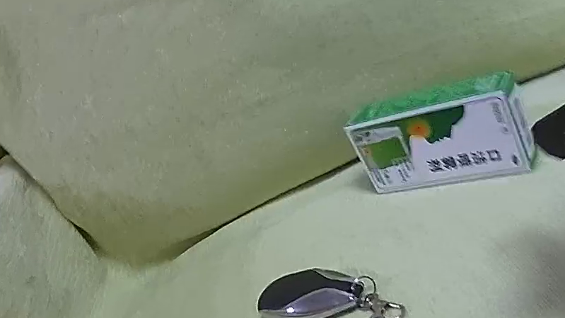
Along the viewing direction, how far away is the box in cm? 31.4 cm.
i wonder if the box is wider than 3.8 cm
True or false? True.
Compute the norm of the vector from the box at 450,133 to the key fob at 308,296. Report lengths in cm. 13.0 cm.
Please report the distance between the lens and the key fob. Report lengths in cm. 28.7 cm.
